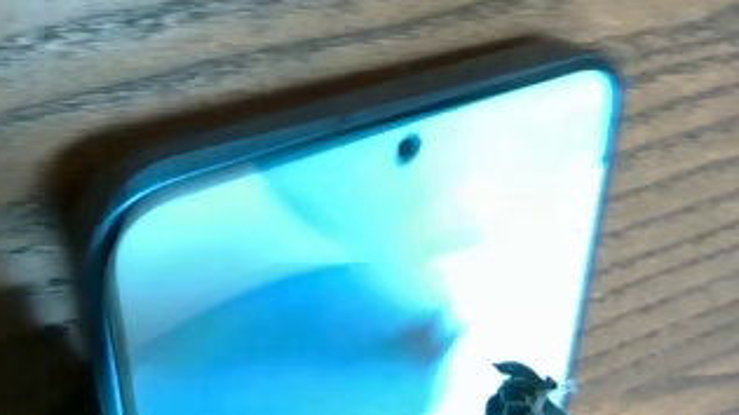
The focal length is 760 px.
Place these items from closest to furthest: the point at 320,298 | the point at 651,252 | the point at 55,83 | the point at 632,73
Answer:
the point at 55,83 → the point at 320,298 → the point at 632,73 → the point at 651,252

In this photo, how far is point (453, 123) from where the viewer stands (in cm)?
9.5

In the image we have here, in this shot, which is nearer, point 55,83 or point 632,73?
point 55,83

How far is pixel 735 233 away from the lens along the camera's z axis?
159 mm

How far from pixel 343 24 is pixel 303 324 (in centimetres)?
3.7

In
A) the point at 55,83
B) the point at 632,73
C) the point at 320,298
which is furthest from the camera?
the point at 632,73

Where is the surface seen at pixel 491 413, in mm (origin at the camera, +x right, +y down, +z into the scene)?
(15, 26, 100)

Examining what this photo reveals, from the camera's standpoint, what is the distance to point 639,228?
5.56 inches

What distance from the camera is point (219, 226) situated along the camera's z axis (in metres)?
0.08

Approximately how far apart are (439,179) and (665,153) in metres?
0.06

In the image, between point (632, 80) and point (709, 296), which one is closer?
point (632, 80)

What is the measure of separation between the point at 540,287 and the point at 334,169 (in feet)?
0.15

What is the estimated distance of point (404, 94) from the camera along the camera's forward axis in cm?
9.6

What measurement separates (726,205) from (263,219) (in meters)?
0.10

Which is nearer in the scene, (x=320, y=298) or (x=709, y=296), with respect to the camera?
(x=320, y=298)

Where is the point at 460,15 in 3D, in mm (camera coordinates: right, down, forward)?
(12, -25, 99)

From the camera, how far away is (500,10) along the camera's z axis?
0.336 ft

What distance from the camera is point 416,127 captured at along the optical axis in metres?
0.09

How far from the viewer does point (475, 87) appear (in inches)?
3.87

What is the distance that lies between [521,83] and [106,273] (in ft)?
0.19

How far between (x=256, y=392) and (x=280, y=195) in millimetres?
27

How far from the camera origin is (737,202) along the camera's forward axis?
6.11 inches

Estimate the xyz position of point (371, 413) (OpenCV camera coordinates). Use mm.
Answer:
(0, 29, 110)
